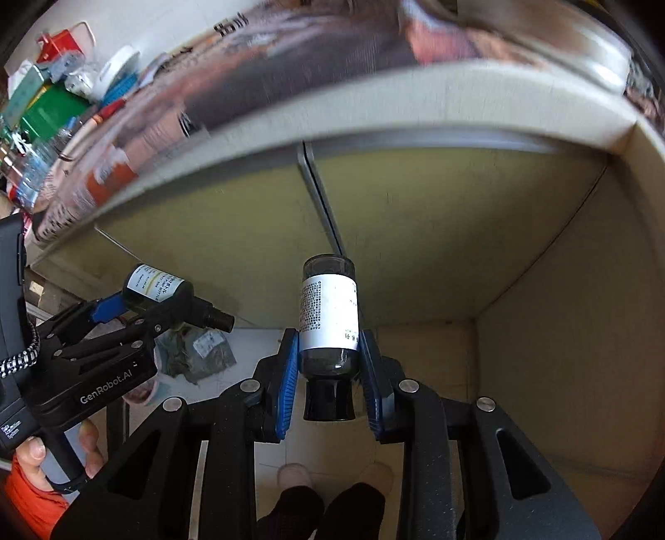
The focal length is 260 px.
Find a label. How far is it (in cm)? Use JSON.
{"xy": [328, 298], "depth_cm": 11.5}
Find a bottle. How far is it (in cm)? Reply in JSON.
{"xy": [328, 359], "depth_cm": 10.1}
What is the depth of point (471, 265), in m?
0.305
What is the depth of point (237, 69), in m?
0.115
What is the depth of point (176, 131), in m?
0.115
